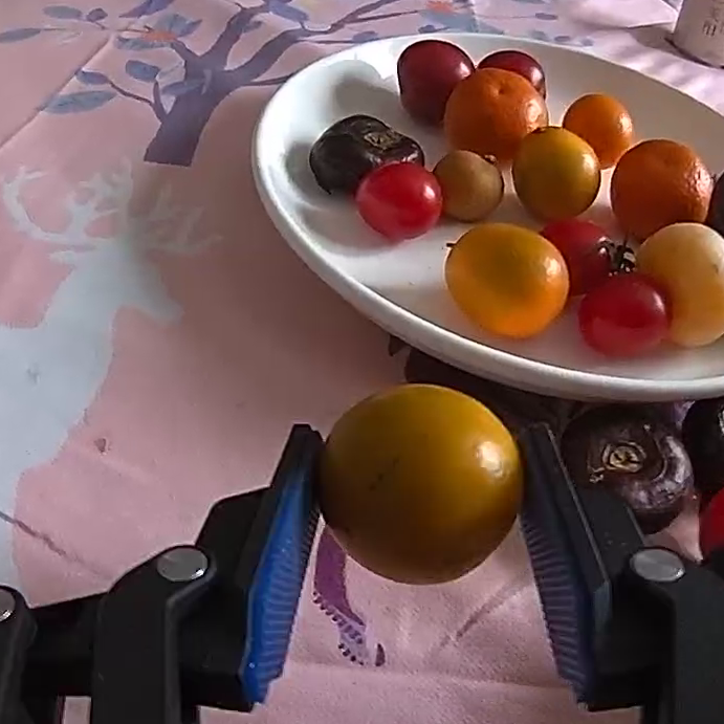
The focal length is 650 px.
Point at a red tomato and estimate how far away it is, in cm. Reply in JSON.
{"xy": [400, 198], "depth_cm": 23.3}
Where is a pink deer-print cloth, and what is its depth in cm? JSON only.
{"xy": [57, 335], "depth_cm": 19.2}
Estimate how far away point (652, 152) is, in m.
0.254
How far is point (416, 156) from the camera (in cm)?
26.3
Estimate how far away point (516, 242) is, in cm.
20.2
